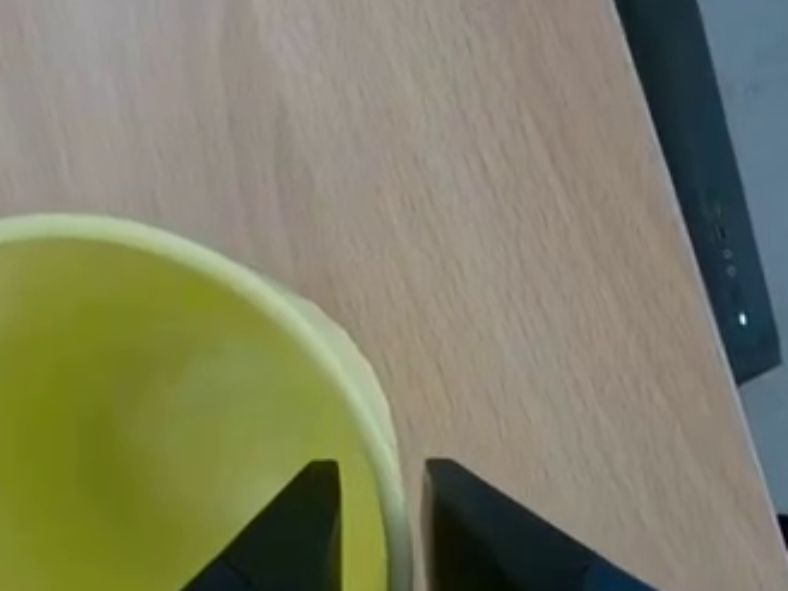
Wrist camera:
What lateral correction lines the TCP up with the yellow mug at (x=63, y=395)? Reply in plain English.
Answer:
Centering the tool tip on the yellow mug at (x=63, y=395) calls for a sideways translation of 6 cm left.
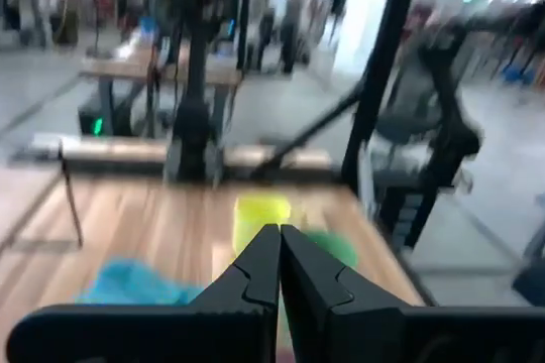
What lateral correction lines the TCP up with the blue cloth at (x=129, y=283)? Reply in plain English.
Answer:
Centering the tool tip on the blue cloth at (x=129, y=283) calls for a sideways translation of 18 cm left.
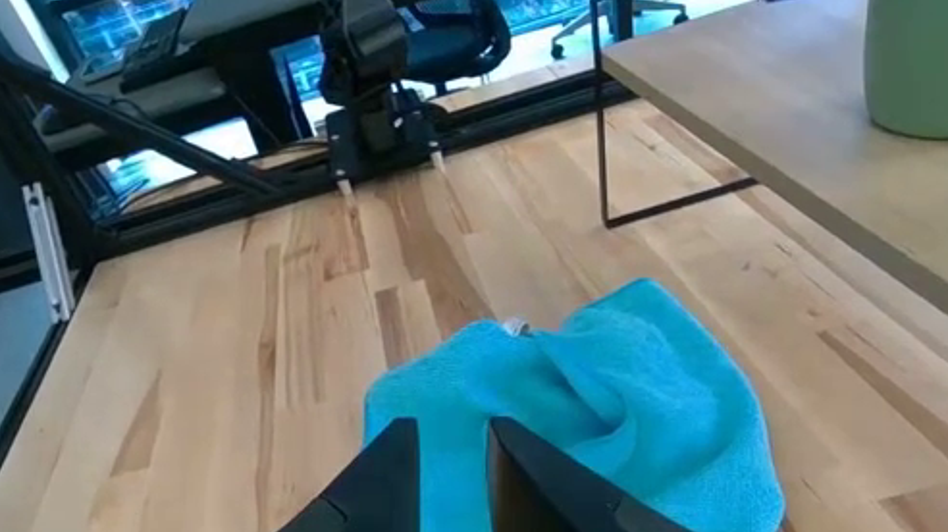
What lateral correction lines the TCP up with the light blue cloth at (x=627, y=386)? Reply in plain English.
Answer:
Centering the tool tip on the light blue cloth at (x=627, y=386) calls for a sideways translation of 11 cm right.
